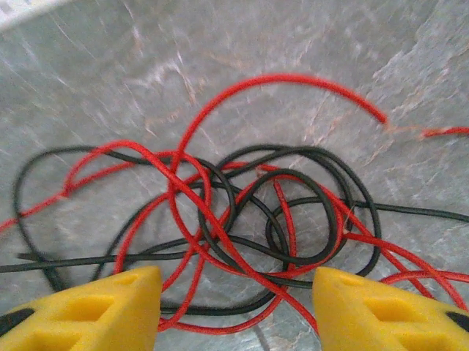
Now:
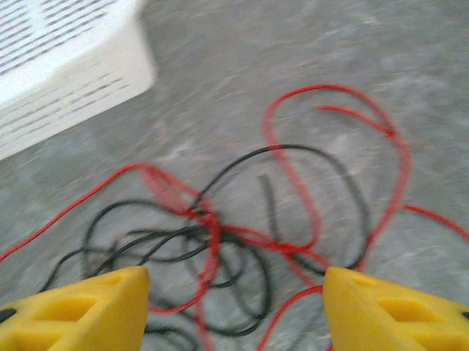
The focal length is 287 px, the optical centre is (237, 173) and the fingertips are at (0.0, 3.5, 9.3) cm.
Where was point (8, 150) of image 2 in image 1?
out of view
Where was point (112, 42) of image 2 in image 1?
out of view
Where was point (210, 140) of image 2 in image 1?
[204, 59]
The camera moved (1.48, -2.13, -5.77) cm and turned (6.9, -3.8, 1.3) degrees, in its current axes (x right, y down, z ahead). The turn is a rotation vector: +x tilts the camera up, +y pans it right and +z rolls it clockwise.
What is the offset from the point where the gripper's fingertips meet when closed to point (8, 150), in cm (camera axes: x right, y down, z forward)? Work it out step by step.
Match in image 1: out of view, so can't triangulate
Depth by eye ≈ 24.2 cm
Right of the camera ≈ -19.5 cm
Down from the camera ≈ -2.0 cm
Offset = (right, down, depth) − fingertips = (-19.5, -2.0, 24.2) − (0.0, 3.5, 9.3) = (-19.5, -5.5, 14.9) cm
Between the fingers? no
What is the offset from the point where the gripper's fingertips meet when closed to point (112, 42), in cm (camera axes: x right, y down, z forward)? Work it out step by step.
Match in image 1: out of view, so can't triangulate
Depth by eye ≈ 14.4 cm
Right of the camera = (x − centre x) × depth ÷ focal length = (112 − 237) × 14.4 ÷ 287 = -6.3 cm
Down from the camera = (y − centre y) × depth ÷ focal length = (42 − 173) × 14.4 ÷ 287 = -6.6 cm
Offset = (right, down, depth) − fingertips = (-6.3, -6.6, 14.4) − (0.0, 3.5, 9.3) = (-6.3, -10.1, 5.1) cm
Between the fingers? no
